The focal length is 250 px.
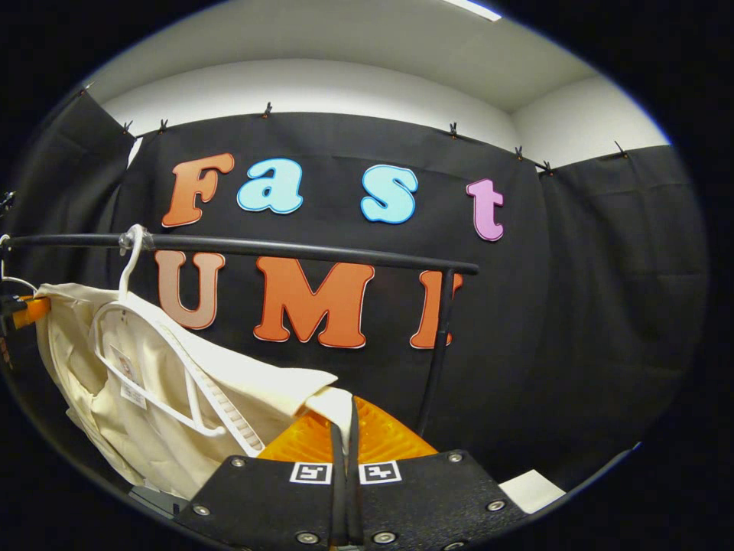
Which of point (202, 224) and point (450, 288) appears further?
point (202, 224)

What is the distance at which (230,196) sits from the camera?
0.783 meters

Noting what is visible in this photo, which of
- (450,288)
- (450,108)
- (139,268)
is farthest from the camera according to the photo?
(450,108)

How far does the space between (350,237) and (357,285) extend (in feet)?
0.628

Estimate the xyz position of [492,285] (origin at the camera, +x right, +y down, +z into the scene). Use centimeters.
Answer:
(52.6, 4.5, 92.7)

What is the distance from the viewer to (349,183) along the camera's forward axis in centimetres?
85.1

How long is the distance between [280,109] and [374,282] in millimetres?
1055

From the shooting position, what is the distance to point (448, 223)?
90.1 cm

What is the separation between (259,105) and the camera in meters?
0.840

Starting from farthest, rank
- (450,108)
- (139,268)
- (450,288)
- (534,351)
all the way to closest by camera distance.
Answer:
(450,108) → (534,351) → (139,268) → (450,288)

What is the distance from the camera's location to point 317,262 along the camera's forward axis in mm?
816

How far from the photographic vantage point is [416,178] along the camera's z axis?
2.915 feet

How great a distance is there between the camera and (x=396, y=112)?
3.307 feet

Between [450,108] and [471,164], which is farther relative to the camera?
[450,108]

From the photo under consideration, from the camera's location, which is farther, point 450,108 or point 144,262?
point 450,108

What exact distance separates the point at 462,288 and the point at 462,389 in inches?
20.18

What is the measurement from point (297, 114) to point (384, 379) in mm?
1346

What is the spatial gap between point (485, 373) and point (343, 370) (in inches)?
25.19

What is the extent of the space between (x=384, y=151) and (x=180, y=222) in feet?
2.912

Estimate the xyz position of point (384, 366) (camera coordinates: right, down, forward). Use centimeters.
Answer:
(7.6, 39.0, 87.2)

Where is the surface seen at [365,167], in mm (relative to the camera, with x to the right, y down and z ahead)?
(6, -476, 865)

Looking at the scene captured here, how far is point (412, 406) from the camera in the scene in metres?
0.893

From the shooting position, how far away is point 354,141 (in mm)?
867
